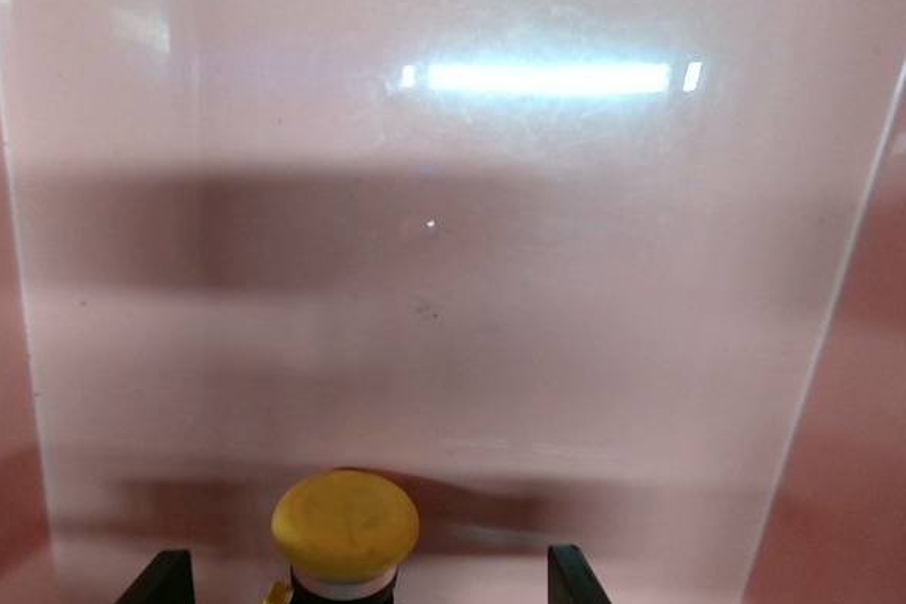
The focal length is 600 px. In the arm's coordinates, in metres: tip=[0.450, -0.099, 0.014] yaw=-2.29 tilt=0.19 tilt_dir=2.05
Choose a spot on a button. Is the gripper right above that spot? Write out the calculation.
Button: at (343, 582)
Spot straight below the gripper: (371, 561)
Gap right in the picture ≈ -0.006 m
Gap up in the picture ≈ 0.002 m
Picture right, in the arm's axes = (cos(yaw), sin(yaw)) = (cos(-2.29), sin(-2.29)) = (-0.659, -0.752)
Picture up, in the arm's axes = (-sin(yaw), cos(yaw)) = (0.752, -0.659)
Move = gap right * picture right + gap up * picture up = -0.006 * (-0.659, -0.752) + 0.002 * (0.752, -0.659) = (0.005, 0.003) m
New position = tip + move = (0.450, -0.099) + (0.005, 0.003) = (0.455, -0.096) m
Length of the move = sqrt(0.005^2 + 0.003^2) = 0.006 m
Lined up (within 0.02 m)? 0.006 < 0.02, so yes
